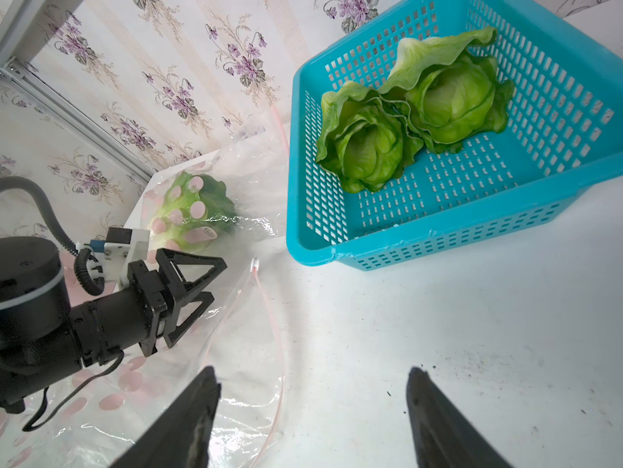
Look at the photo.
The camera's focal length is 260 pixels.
Prompt: what's the real distance point [446, 281] to point [348, 136]
Give it in cm.
Response: 17.8

Prompt: Where in the image can you see the bagged cabbage? If it isn't there, say N/A.
Response: [215, 199]

Prompt: Where along the depth axis is point [7, 196], counting from the camera in cm?
Response: 60.2

